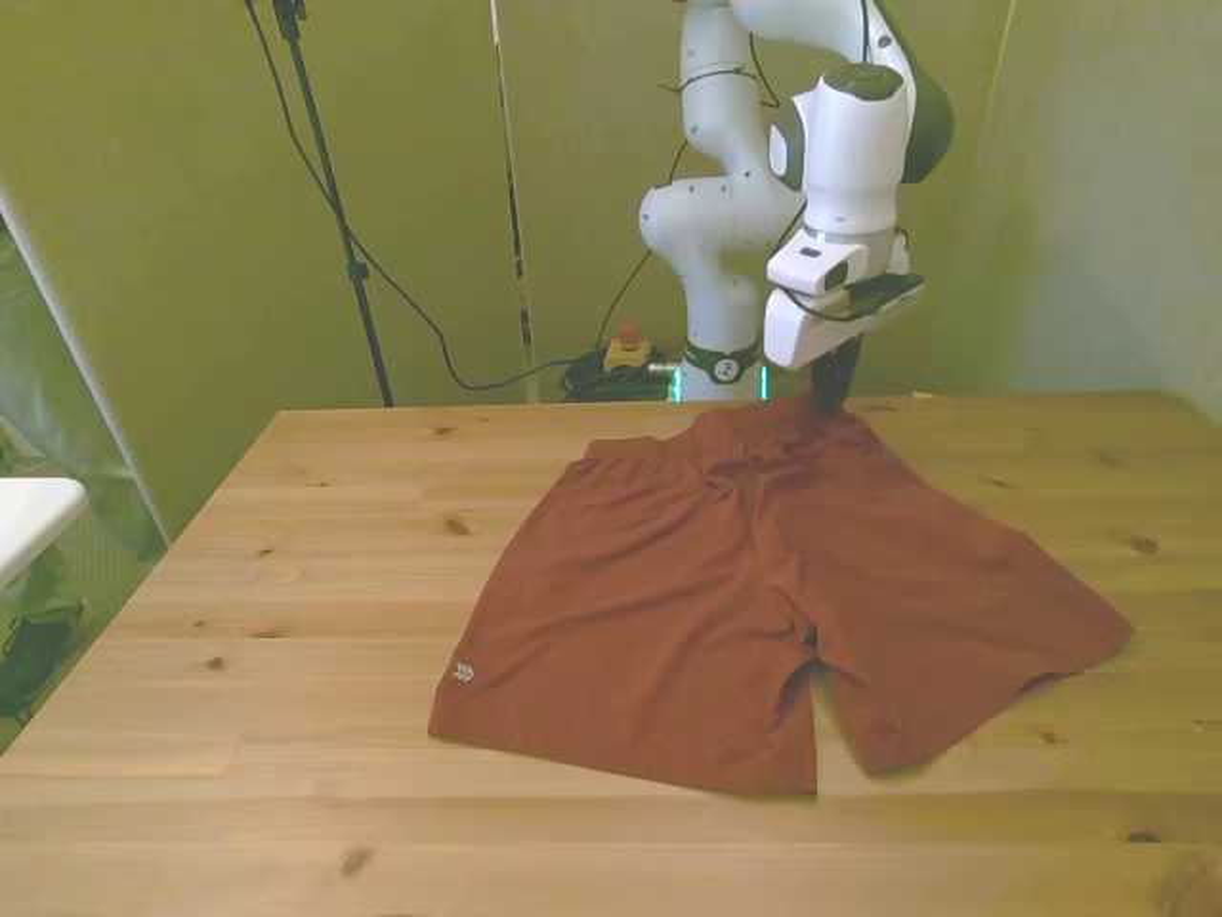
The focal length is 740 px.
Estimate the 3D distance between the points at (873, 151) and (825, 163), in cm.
4.1
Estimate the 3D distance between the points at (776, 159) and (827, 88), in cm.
10.2
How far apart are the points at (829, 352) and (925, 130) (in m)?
0.228
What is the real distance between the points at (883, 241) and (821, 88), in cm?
14.7
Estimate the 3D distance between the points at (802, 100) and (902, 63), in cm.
13.3
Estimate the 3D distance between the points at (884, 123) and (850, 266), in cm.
12.4
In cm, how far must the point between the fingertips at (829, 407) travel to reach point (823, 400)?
2.0
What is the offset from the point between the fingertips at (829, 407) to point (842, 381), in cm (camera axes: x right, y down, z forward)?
0.7, -2.8, -2.8
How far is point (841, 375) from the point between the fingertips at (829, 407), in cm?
4.6
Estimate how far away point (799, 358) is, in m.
0.740
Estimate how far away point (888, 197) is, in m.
0.681
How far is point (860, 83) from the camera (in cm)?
63.6
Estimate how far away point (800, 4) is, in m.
0.802
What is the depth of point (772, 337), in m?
0.739
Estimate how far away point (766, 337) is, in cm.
74.5
